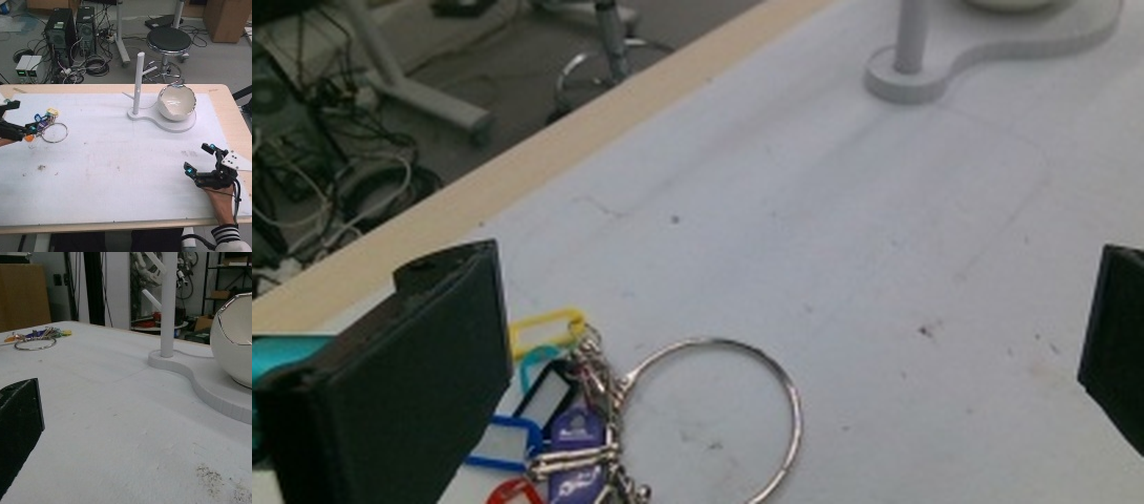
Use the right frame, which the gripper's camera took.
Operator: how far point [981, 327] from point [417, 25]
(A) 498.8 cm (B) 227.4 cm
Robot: B
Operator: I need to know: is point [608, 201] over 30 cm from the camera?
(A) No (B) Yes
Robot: B
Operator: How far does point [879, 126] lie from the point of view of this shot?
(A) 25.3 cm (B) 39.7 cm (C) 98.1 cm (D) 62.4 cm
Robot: B
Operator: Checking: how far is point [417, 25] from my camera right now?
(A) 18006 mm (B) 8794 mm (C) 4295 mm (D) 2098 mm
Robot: D
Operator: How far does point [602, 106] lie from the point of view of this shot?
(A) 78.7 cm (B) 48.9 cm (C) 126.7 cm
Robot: B
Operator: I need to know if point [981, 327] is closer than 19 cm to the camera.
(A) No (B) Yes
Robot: A
